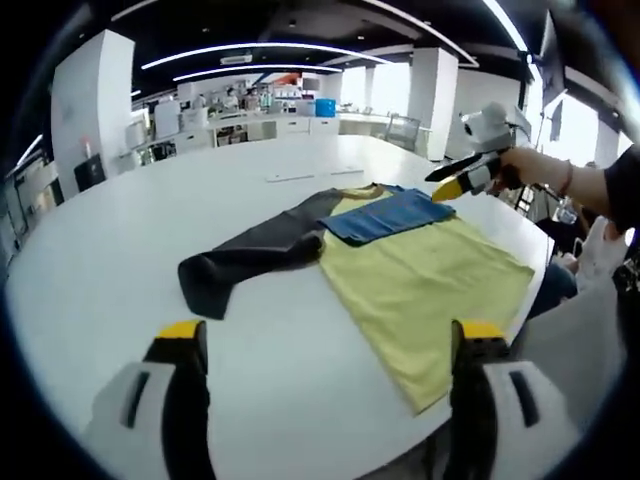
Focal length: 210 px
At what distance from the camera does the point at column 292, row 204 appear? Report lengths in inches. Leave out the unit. 17.0
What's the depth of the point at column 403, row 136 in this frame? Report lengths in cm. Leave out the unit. 259.2
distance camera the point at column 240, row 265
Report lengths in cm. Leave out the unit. 26.6
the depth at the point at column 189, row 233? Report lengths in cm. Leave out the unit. 33.3
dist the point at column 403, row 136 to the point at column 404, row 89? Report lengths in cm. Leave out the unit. 304.3
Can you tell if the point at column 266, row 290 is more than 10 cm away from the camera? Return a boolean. true
